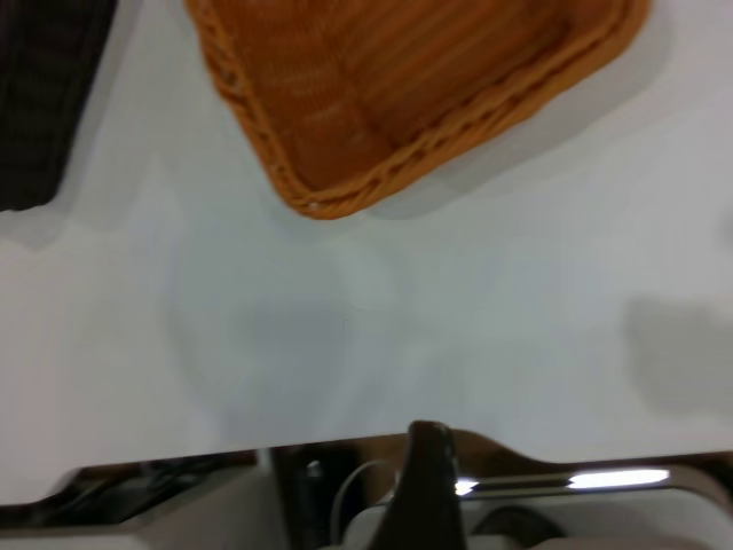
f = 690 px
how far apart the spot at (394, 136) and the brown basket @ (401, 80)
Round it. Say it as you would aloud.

three centimetres

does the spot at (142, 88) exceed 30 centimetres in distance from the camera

yep

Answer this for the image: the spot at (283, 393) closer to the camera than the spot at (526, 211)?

nope

